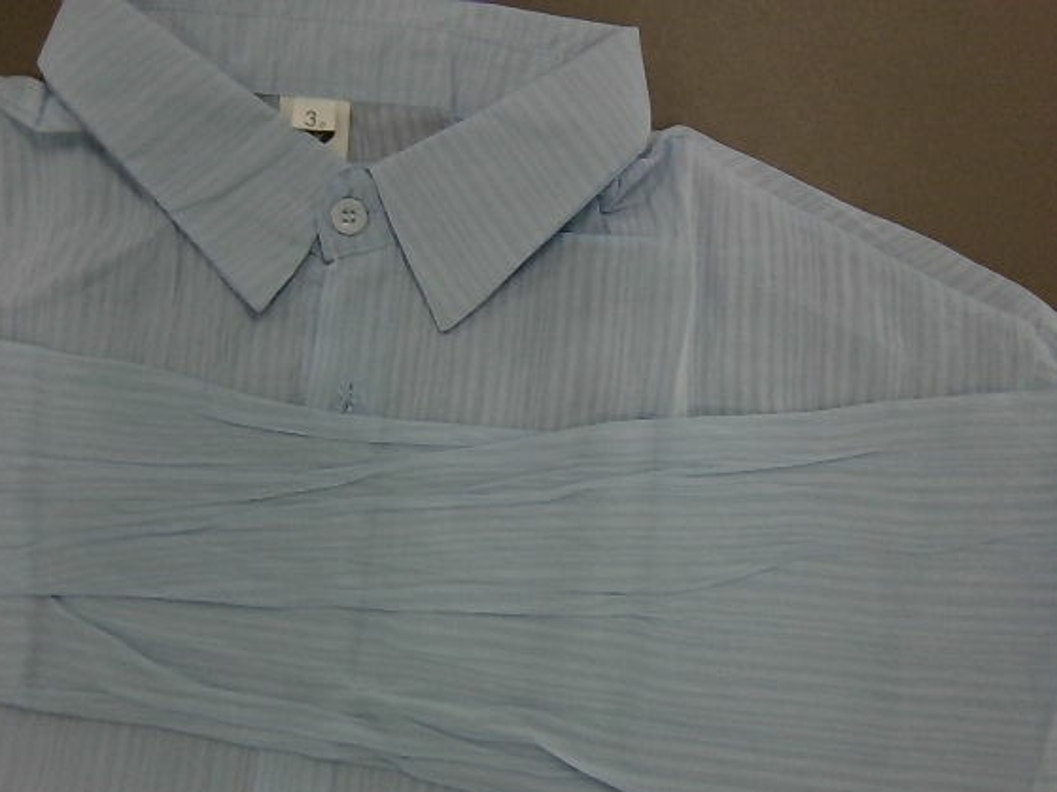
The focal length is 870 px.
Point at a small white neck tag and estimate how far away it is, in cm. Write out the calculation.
Location: (322, 118)
Endpoints: (291, 124), (348, 129)
Size in pixels = √((348 - 291)² + (129 - 124)²) = 57 px
True size ≈ 2.0 cm
Distance from the camera = focal length × true size / size in pixels = 870 × 2.0 / 57 = 30.5 cm
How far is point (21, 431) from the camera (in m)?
0.304
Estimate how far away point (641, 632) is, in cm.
30.1
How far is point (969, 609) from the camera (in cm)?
30.1
